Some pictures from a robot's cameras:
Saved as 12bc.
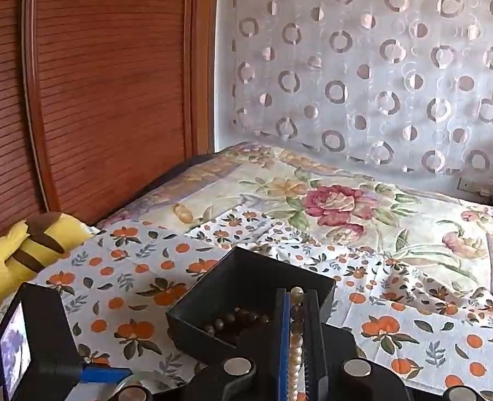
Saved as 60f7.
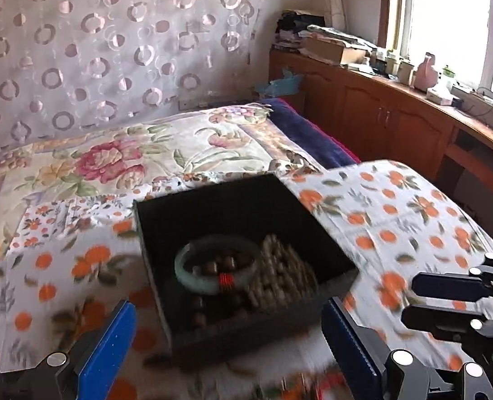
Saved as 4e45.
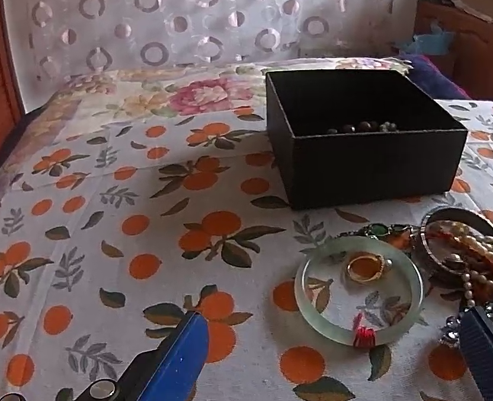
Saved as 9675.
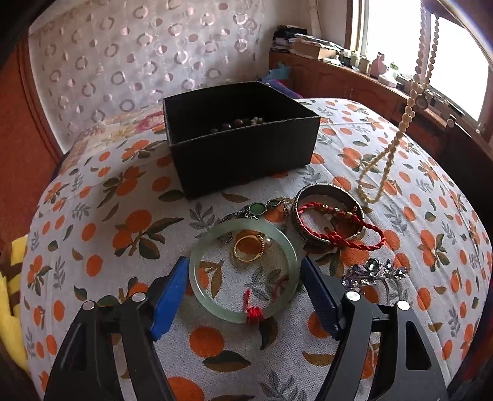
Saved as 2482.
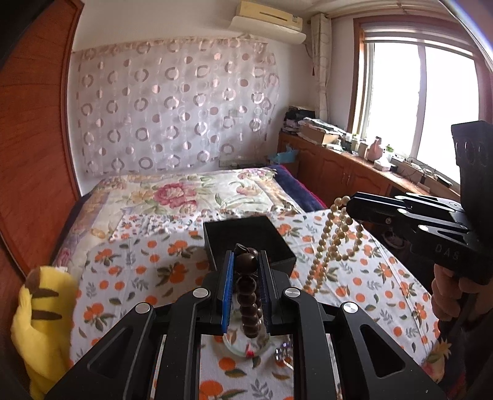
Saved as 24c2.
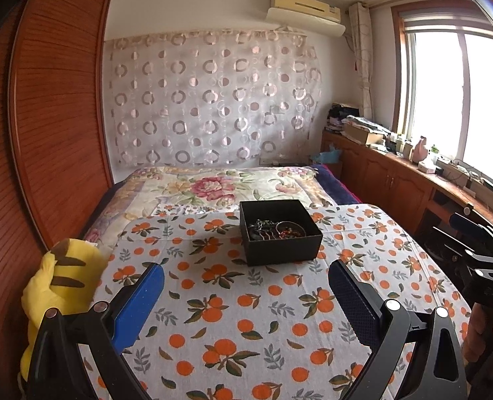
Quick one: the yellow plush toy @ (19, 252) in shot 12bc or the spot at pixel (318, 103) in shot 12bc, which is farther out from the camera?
the spot at pixel (318, 103) in shot 12bc

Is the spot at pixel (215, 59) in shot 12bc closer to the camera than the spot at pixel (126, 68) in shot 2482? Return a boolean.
false

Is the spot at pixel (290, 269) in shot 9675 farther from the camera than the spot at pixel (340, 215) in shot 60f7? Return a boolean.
false

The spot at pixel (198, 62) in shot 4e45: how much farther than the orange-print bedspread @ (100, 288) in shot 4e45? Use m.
1.80 m

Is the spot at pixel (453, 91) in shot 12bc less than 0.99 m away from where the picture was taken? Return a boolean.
false

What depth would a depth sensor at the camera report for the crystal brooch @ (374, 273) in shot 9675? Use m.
0.10 m

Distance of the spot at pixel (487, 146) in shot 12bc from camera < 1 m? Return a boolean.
false

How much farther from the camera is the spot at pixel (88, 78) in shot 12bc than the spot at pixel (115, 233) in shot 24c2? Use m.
0.24 m

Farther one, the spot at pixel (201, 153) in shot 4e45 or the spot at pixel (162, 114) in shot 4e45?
the spot at pixel (162, 114) in shot 4e45

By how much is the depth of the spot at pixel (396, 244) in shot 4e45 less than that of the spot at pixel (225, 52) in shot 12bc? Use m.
2.01 m

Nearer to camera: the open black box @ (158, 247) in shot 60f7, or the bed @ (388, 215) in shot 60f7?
the open black box

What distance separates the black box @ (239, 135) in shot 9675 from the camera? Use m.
0.13 m

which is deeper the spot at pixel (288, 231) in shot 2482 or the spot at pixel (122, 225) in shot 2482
the spot at pixel (122, 225) in shot 2482

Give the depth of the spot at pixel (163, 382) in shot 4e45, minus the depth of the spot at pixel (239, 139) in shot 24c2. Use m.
-2.03 m

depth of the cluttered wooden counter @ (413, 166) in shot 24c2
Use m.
1.14 m

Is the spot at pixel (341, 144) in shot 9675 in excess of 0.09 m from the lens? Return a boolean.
true

